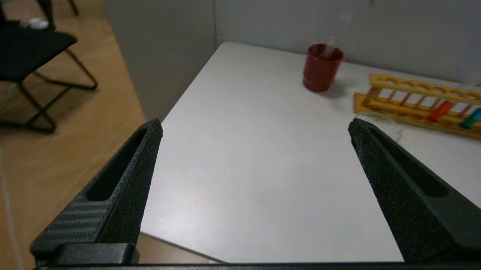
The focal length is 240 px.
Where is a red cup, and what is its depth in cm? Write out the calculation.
Pixel: (321, 68)
Endpoints: (305, 63), (336, 73)
Span in pixels = √((336 - 305)² + (73 - 63)²) = 33 px
Physical span ≈ 7.3 cm
Depth = focal length × physical span / span in pixels = 240 × 7.3 / 33 = 53.1 cm
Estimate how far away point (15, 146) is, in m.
1.492
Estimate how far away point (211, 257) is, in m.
0.335
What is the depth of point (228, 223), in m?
0.367
